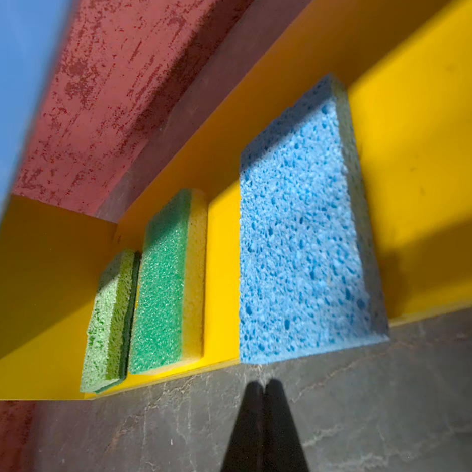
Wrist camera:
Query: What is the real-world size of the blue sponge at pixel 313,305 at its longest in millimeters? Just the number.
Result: 116
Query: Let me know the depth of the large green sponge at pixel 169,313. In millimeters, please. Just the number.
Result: 217
